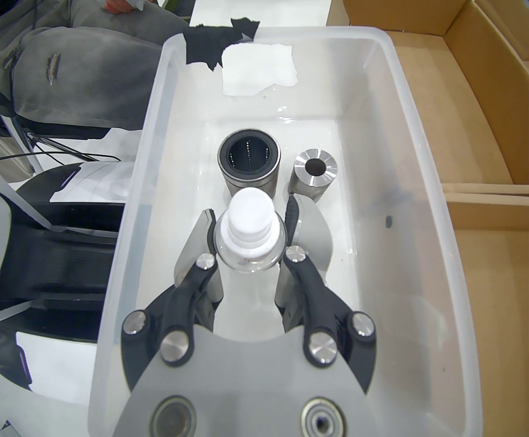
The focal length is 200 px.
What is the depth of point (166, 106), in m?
0.158
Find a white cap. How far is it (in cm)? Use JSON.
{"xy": [250, 228], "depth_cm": 8.4}
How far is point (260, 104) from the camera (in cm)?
23.3
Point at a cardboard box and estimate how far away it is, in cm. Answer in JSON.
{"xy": [461, 54], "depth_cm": 26.4}
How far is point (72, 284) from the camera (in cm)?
46.1
